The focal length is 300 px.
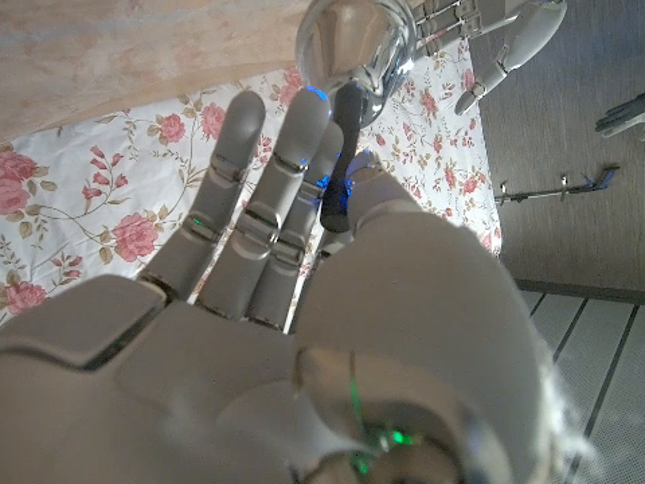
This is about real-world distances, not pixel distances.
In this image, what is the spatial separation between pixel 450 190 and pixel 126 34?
3.547 feet

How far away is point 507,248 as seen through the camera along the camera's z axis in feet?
7.465

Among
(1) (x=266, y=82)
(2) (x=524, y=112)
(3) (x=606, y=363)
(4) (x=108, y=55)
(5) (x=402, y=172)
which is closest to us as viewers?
(4) (x=108, y=55)

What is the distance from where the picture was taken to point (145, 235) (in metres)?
0.562

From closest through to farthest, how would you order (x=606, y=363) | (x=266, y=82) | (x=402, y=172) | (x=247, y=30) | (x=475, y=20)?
(x=475, y=20)
(x=247, y=30)
(x=266, y=82)
(x=402, y=172)
(x=606, y=363)

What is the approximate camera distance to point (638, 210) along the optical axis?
1750 millimetres

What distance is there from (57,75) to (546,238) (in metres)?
2.465

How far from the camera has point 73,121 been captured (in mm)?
456

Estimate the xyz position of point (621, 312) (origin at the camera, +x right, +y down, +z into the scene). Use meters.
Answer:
(1.651, 0.370, 1.880)

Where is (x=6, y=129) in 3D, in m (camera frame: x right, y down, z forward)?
(-0.448, -0.148, 0.375)

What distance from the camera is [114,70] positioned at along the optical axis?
372 mm

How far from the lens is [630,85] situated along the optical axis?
5.218 feet

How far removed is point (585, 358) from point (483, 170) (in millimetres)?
1142

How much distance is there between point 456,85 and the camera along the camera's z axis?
1.157m

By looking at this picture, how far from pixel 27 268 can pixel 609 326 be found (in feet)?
8.158

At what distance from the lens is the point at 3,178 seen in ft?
1.407

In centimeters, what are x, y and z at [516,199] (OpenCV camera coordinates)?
(122.9, -24.7, 210.1)

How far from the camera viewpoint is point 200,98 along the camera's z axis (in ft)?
1.989

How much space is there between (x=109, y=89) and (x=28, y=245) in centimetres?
28.6

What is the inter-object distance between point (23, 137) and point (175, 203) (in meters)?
0.255

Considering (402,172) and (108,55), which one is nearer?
(108,55)

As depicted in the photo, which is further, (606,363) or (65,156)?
(606,363)

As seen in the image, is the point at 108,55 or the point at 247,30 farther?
the point at 247,30
